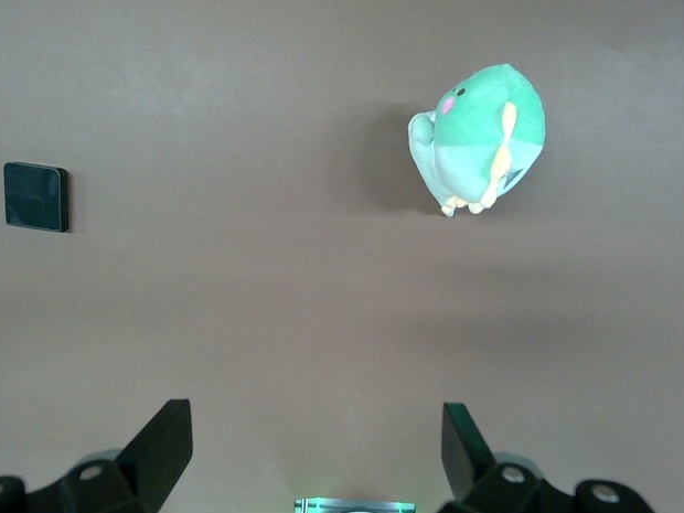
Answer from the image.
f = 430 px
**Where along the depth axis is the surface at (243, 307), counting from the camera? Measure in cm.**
Somewhere near 60.6 centimetres.

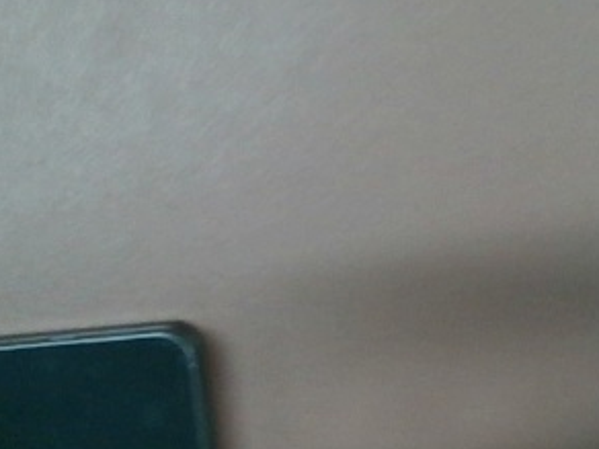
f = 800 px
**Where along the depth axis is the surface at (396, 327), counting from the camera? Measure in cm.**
Somewhere near 22.2 centimetres.

